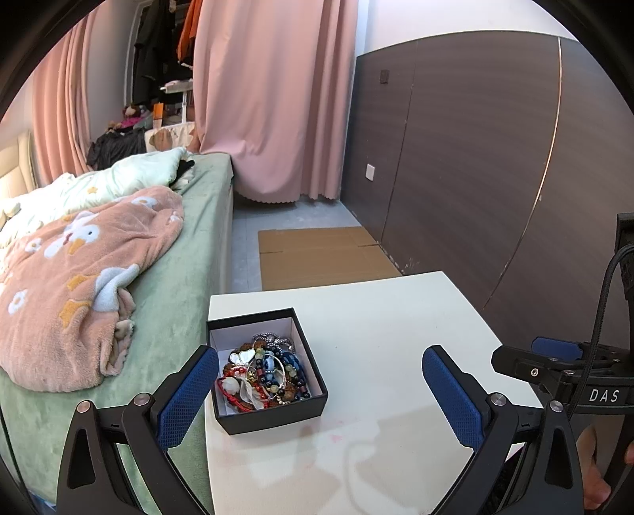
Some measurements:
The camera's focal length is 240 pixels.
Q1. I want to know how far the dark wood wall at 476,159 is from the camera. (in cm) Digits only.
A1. 63.6

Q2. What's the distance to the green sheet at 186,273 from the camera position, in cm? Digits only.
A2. 40.5

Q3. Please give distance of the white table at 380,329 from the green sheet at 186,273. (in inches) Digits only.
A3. 13.8

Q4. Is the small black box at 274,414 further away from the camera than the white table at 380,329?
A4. No.

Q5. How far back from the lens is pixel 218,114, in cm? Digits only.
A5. 115.0

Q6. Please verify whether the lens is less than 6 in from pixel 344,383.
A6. No.

